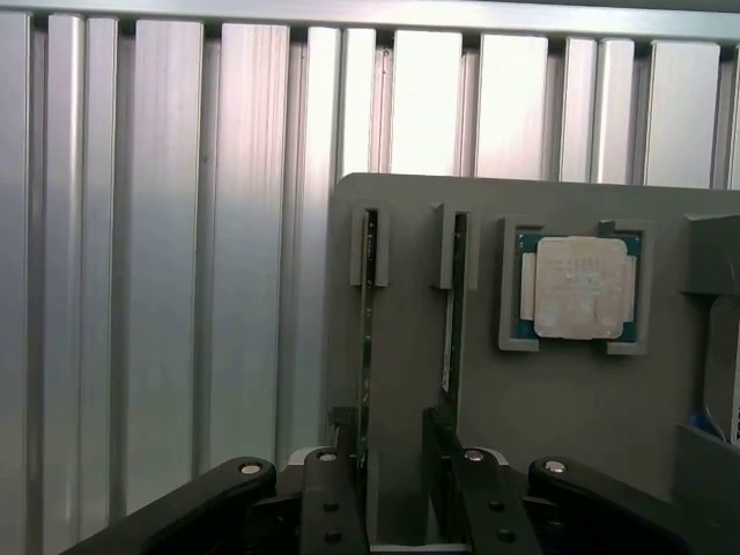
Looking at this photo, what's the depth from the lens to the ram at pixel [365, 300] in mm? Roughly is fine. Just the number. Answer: 185
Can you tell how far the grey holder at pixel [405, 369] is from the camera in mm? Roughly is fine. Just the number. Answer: 205
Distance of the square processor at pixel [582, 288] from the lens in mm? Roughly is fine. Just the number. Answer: 192
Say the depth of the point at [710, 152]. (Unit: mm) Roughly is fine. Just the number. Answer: 211
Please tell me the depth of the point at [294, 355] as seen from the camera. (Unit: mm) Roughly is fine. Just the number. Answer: 214
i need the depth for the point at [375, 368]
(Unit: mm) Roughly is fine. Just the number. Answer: 205
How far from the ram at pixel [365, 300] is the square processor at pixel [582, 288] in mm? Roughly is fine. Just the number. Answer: 92
